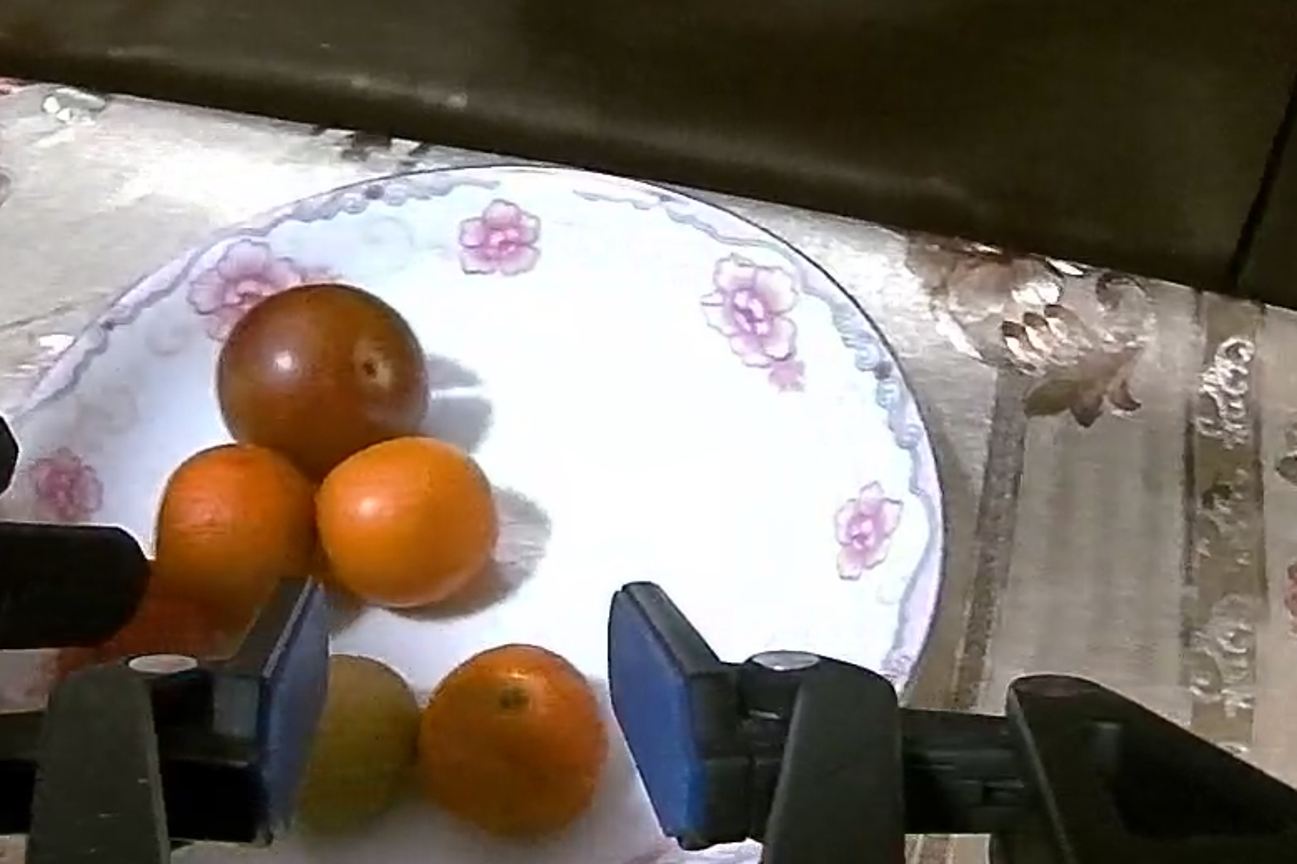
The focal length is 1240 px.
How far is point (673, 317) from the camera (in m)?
0.262
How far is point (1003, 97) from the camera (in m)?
0.257
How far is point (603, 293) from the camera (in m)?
0.270
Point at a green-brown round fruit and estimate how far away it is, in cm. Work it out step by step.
Pixel: (320, 372)
Edges: (226, 423), (409, 329)
Span in pixels = √((409 − 226)² + (423 − 329)²) = 206 px
Actual span ≈ 4.0 cm
Distance from the camera = focal length × actual span ÷ span in pixels = 1240 × 4.0 ÷ 206 = 24.1 cm
